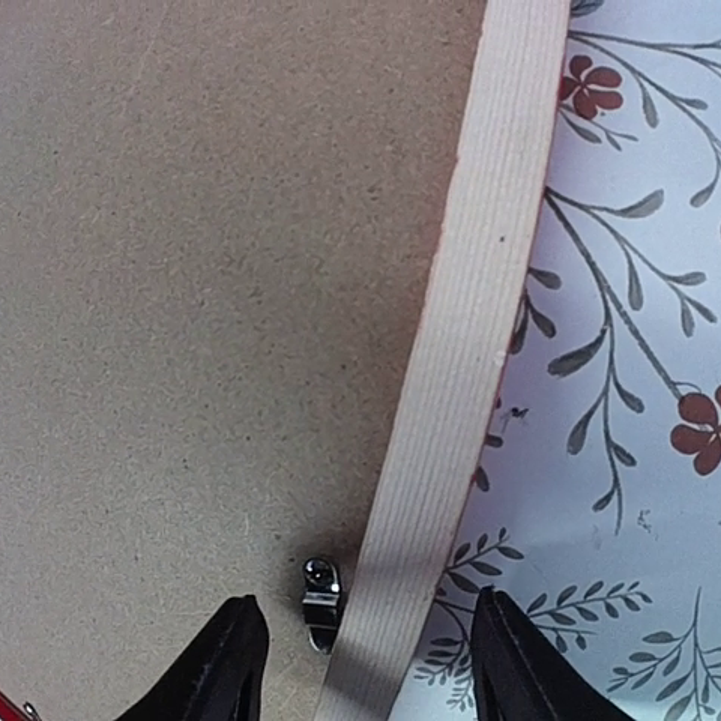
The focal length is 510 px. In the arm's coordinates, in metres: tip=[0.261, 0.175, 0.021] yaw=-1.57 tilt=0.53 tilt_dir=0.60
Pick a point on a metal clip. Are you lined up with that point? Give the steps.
Metal clip: pixel (320, 574)
Going straight down, the gripper lands at: (368, 614)
Gap right in the image ≈ -0.014 m
Gap up in the image ≈ 0.004 m
Image right, in the arm's axes = (cos(yaw), sin(yaw)) = (cos(-1.57), sin(-1.57)) = (0.001, -1.000)
Image up, in the arm's axes = (-sin(yaw), cos(yaw)) = (1.000, 0.001)
Move = gap right × image right + gap up × image up = -0.014 × (0.001, -1.000) + 0.004 × (1.000, 0.001) = (0.004, 0.014) m
New position = tip + move = (0.261, 0.175) + (0.004, 0.014) = (0.265, 0.189) m
Length of the move = √(0.004² + 0.014²) = 0.015 m
Lined up (within 0.02 m)? 0.015 < 0.02, so yes
